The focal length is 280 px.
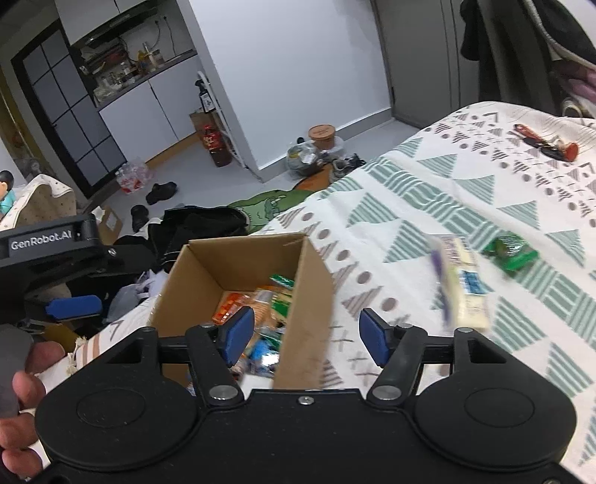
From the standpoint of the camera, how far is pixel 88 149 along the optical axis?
2.08 meters

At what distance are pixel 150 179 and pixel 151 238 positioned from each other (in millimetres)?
1237

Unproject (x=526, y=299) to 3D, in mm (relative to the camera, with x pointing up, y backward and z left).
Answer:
(-60, -228, -241)

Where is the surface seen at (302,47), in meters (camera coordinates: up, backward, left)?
(0.942, -1.094, 0.018)

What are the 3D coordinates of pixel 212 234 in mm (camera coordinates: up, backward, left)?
(34, -952, 333)

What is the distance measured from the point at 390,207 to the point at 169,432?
390mm

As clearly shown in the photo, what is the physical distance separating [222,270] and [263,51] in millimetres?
1145

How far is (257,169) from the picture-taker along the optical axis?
138.7 centimetres

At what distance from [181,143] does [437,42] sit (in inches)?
82.41

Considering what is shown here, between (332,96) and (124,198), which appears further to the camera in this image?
(124,198)

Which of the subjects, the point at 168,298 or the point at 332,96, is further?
the point at 332,96

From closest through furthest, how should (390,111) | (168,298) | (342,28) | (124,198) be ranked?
1. (168,298)
2. (342,28)
3. (390,111)
4. (124,198)

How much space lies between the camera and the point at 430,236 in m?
0.33

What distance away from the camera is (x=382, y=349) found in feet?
0.30

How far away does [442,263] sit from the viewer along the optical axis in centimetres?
27.8

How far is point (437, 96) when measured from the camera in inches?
46.70

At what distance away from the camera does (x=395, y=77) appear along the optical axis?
1.35 metres

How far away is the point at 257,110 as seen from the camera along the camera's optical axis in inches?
47.03

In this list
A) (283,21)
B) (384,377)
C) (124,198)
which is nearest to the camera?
(384,377)

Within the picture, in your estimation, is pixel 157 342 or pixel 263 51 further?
pixel 263 51

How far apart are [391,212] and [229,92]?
1.05 meters

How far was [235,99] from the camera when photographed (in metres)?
1.11

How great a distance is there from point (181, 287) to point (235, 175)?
1.37 m
